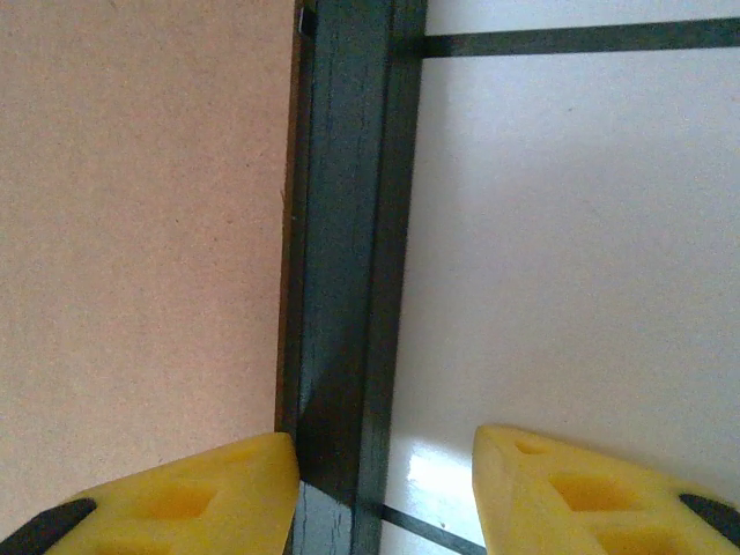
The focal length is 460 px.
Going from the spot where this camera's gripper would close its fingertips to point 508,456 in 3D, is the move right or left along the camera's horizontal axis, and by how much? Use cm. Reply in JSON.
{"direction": "right", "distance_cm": 2.1}

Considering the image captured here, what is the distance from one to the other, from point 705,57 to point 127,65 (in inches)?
4.94

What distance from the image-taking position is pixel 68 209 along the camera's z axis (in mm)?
141

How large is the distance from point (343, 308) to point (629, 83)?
61 millimetres

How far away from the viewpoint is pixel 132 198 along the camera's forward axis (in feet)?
0.409

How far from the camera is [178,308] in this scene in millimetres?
122

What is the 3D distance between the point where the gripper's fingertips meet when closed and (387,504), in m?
0.020

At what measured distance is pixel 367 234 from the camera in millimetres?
83

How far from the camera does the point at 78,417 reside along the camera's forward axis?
15.6 cm

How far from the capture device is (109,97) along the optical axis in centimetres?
12.3

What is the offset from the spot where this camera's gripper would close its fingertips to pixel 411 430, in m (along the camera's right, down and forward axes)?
(0.007, -0.002, 0.005)

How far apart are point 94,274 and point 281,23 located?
96mm

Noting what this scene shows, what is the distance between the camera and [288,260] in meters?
0.095

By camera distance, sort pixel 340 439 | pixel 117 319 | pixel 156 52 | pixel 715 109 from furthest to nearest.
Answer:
pixel 117 319
pixel 156 52
pixel 340 439
pixel 715 109

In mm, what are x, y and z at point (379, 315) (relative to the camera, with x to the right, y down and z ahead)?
(2, 6, 87)

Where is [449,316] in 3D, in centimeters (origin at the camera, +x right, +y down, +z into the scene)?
(1.6, 0.7, 9.1)

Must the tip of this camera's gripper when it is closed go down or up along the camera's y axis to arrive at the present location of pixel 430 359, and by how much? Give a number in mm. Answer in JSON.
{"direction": "up", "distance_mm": 19}

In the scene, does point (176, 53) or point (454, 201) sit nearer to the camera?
point (454, 201)

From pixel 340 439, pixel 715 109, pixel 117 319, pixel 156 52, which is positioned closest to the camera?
pixel 715 109

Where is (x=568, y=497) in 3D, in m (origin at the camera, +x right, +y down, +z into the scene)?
(0.031, 0.034, 0.071)

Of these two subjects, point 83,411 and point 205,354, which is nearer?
point 205,354

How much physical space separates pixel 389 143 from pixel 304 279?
0.031 metres

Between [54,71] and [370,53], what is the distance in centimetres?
11.1

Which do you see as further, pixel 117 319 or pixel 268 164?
pixel 117 319

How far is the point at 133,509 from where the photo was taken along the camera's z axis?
6.3cm

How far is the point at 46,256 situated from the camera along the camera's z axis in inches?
5.92
